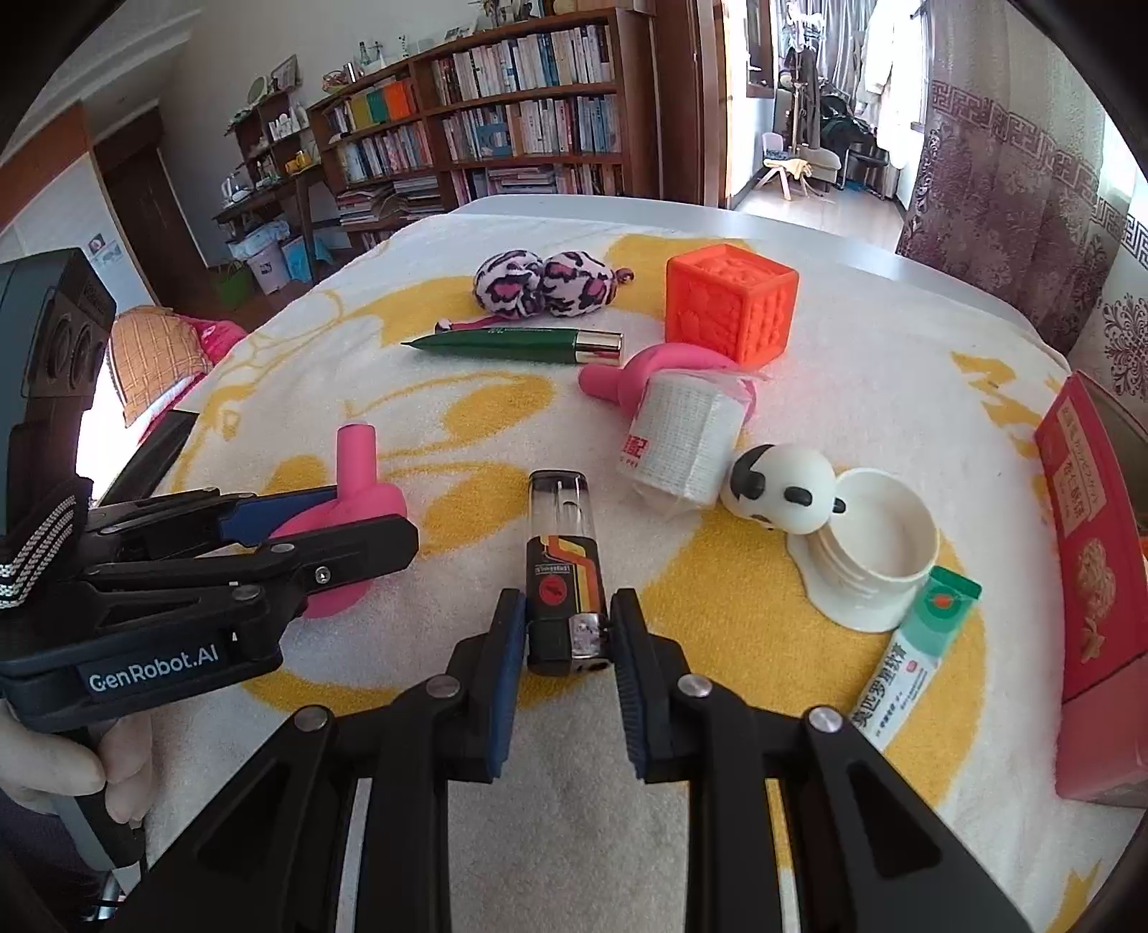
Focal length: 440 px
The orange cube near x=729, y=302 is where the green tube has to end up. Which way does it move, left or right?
Right
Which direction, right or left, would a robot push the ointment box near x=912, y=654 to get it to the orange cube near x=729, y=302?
Left
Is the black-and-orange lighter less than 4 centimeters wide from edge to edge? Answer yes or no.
Yes
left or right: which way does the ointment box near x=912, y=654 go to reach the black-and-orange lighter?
Left
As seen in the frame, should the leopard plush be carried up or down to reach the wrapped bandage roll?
Down
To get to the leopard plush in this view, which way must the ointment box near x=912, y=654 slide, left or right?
Left
